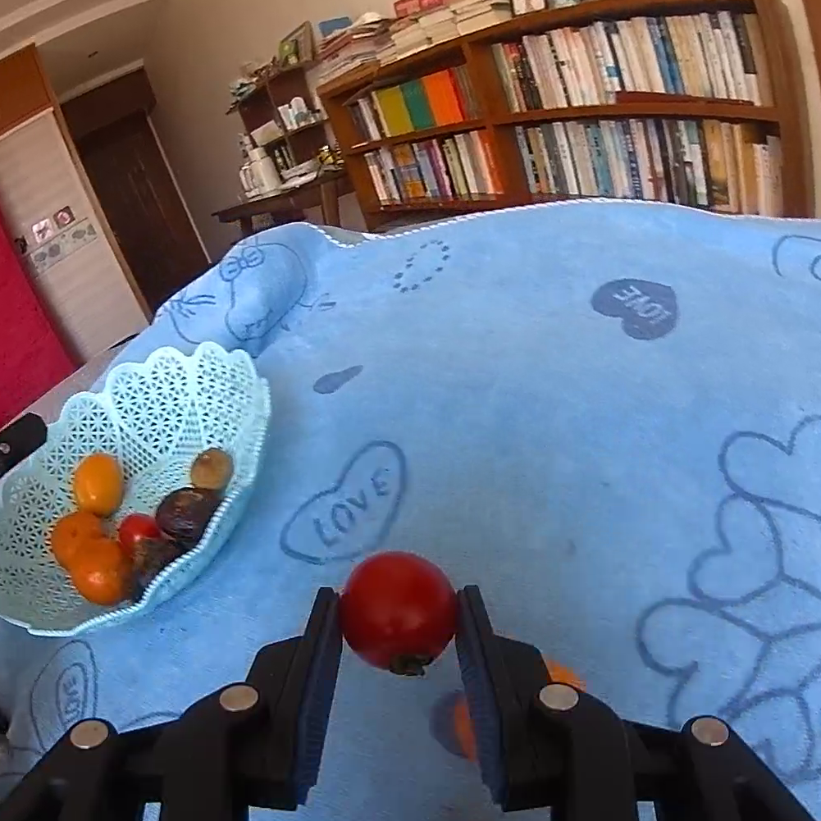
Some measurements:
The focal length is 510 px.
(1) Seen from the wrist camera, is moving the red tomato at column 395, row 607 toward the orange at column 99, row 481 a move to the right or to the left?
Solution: left
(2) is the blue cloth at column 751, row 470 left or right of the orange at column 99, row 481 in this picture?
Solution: right
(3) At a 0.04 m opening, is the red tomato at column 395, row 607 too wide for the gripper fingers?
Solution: no
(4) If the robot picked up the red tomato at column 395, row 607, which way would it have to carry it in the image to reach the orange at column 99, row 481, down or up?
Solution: up
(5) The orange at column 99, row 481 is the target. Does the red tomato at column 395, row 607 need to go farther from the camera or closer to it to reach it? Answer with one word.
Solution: farther
